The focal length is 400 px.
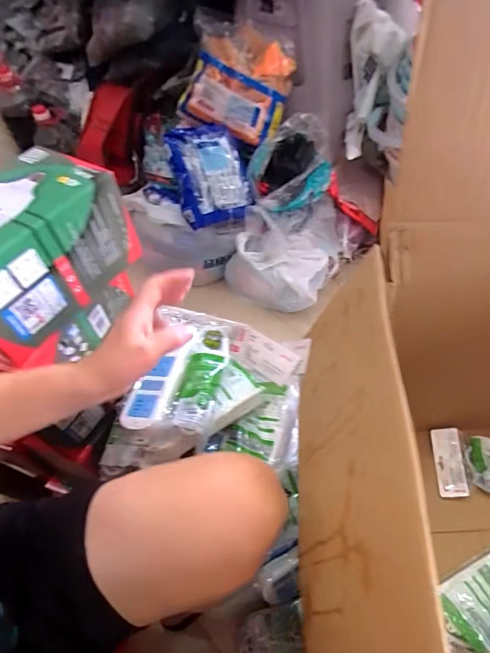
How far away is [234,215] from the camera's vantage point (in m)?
1.067

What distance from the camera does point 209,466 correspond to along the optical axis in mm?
400

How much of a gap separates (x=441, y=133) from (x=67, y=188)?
42.0 cm

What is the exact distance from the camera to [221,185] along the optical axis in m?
1.045

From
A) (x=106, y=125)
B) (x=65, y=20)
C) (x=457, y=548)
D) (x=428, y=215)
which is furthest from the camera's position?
(x=65, y=20)

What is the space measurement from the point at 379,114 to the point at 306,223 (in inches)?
13.50

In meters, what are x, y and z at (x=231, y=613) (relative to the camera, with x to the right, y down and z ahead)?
(-0.021, 0.510, 0.664)

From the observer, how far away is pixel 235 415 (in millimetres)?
584

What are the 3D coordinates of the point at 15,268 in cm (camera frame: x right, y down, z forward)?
(-22.2, -5.3, 44.8)

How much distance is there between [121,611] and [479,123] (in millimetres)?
637

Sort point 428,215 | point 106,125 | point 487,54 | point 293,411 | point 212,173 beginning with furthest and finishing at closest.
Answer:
point 106,125, point 212,173, point 293,411, point 428,215, point 487,54

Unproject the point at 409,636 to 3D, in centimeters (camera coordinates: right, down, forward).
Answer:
(12.4, 23.4, 26.2)

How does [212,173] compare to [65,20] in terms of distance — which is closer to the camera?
[212,173]

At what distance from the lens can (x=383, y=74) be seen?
3.475ft

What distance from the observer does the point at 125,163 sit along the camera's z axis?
1.377 metres

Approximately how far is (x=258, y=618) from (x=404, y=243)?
0.631 m

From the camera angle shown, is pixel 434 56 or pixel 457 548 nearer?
pixel 434 56

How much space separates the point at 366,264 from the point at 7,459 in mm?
709

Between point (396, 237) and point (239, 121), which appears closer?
point (396, 237)

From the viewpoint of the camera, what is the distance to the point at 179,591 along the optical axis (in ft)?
1.230

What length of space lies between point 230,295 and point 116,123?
2.094ft

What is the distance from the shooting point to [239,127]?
1092 millimetres

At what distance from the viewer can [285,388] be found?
597 millimetres
